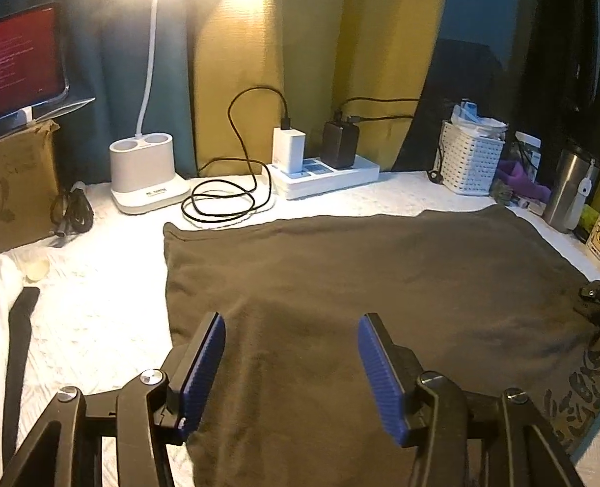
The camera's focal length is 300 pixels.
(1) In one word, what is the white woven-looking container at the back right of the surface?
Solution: Basket
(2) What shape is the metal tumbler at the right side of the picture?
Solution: Tall and cylindrical
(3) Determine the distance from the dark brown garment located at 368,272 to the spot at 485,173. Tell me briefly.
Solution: Somewhere around 369 mm.
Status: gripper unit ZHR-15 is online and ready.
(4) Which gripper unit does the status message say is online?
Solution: ZHR-15
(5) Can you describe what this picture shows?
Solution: A two-fingered gripper with blue pads is held over a dark cloth spread on a white-covered surface, with a lamp base, a power strip with chargers, a white basket and a tumbler toward the back.
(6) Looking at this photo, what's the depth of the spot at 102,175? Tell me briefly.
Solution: Close to 375 mm.
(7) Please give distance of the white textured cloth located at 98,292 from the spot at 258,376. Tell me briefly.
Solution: approx 165 mm
